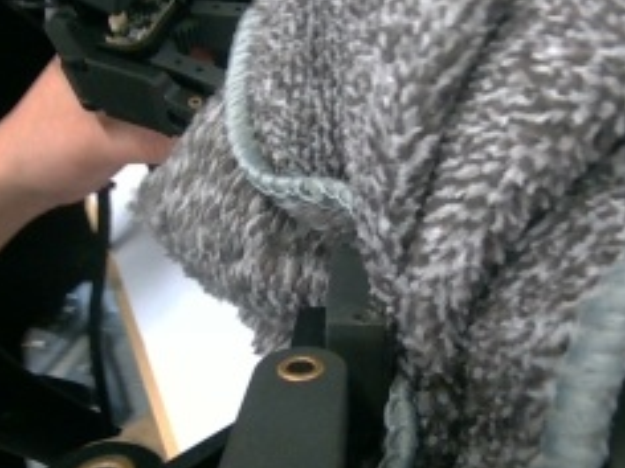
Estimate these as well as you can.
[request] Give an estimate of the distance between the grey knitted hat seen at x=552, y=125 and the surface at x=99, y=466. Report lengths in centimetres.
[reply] Close to 6.3 centimetres.
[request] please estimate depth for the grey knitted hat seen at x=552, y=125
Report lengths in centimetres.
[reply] 6.4 centimetres, roughly.
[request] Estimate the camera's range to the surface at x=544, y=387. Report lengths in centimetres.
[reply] Estimated at 6.2 centimetres.
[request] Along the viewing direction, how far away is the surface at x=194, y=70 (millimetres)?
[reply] It's 243 millimetres away.
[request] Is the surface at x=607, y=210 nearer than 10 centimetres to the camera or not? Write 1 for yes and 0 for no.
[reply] 1
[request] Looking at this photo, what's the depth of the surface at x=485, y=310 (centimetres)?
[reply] Roughly 6.9 centimetres from the viewpoint.
